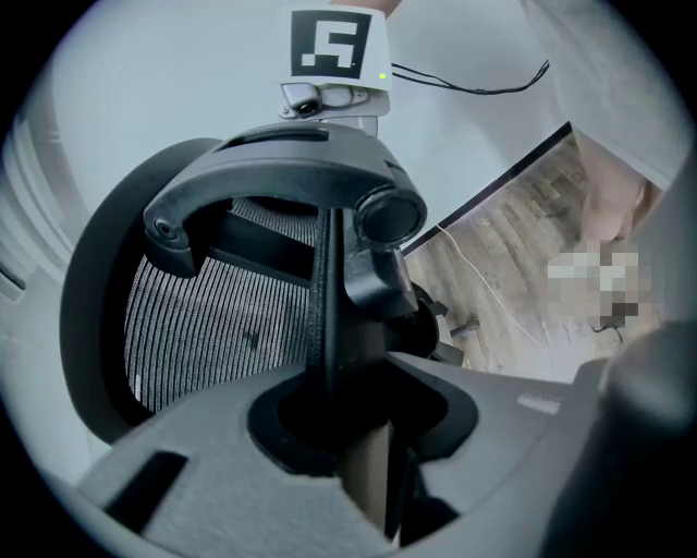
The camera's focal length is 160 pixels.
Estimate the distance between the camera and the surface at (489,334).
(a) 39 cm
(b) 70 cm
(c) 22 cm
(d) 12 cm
b
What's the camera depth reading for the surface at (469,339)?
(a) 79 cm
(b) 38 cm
a
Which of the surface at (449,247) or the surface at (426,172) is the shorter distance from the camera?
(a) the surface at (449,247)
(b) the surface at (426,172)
b
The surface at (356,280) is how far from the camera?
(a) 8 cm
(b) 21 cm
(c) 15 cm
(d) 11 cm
a
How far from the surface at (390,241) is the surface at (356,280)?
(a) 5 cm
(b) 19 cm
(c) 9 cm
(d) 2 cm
d
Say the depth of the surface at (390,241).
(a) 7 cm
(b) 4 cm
a
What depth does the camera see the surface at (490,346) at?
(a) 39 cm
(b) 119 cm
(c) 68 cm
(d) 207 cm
c
